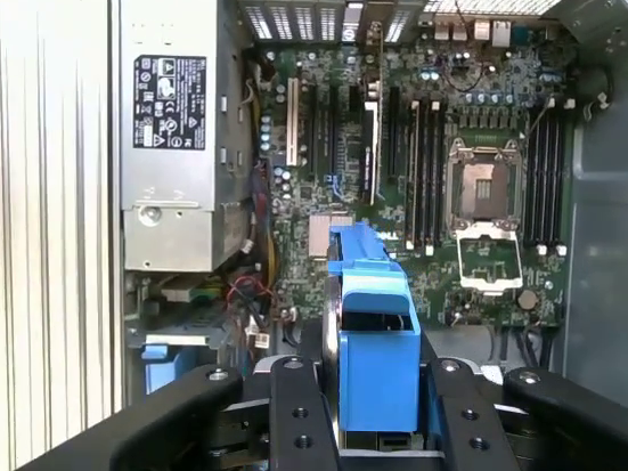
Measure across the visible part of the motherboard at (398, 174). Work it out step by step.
Actual size ≈ 30.5 cm
Edges: (271, 172), (569, 177)
Apparent size = √((569 − 271)² + (177 − 172)²) = 298 px
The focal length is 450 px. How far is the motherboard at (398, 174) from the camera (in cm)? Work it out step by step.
Depth = focal length × actual size ÷ apparent size = 450 × 30.5 ÷ 298 = 46.1 cm
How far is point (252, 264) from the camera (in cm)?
45.8
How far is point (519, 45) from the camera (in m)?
0.45
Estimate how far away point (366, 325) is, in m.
0.12
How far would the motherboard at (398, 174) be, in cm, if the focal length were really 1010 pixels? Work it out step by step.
Depth = focal length × actual size ÷ apparent size = 1010 × 30.5 ÷ 298 = 103.4 cm
